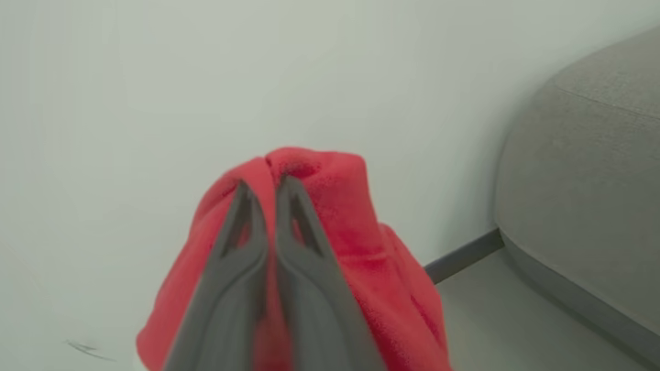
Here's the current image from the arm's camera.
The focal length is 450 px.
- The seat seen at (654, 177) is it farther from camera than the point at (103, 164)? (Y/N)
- Y.
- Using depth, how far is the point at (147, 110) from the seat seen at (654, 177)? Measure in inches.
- Roughly 18.3 in.
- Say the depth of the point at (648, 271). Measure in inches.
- I'd estimate 18.6 in.
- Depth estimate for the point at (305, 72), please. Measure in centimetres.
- Close to 41.8 cm.
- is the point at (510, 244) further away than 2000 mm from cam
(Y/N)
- N.
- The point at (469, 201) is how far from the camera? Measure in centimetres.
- 65.9 cm.
